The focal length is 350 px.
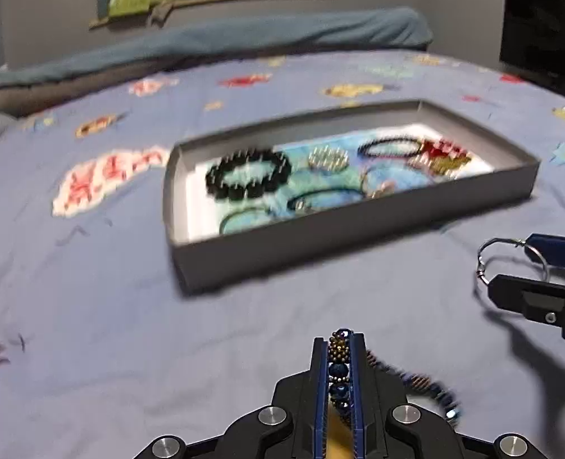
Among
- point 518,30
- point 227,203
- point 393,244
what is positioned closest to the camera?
point 393,244

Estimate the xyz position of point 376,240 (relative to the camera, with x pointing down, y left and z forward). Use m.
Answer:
(0.007, -0.062, 0.221)

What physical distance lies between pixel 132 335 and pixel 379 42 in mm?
1286

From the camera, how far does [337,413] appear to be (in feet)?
0.411

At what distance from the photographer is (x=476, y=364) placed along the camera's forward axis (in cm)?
13.5

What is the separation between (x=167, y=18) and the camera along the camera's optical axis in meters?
1.857

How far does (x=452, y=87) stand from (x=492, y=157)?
0.415m

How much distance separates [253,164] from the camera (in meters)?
0.346

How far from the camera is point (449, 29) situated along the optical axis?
6.019ft

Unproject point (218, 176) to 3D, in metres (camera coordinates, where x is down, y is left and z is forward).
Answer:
(-0.051, 0.061, 0.322)

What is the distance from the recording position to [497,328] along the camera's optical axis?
148 millimetres

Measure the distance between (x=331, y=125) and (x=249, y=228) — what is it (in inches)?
8.96

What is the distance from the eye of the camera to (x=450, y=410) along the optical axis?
0.399 feet

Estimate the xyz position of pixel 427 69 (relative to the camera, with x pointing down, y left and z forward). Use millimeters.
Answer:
(-435, -363, 789)

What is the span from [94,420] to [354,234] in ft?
0.606

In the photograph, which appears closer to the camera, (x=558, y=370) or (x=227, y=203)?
(x=558, y=370)

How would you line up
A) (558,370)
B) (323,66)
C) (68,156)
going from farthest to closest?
(323,66), (68,156), (558,370)

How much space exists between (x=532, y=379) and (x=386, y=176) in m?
0.216

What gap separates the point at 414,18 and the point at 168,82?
94.9cm

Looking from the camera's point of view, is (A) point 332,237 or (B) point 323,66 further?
(B) point 323,66

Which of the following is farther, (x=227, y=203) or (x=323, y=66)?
(x=323, y=66)

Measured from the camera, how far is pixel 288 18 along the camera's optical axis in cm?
110.3

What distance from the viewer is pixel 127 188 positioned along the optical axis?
1.107ft
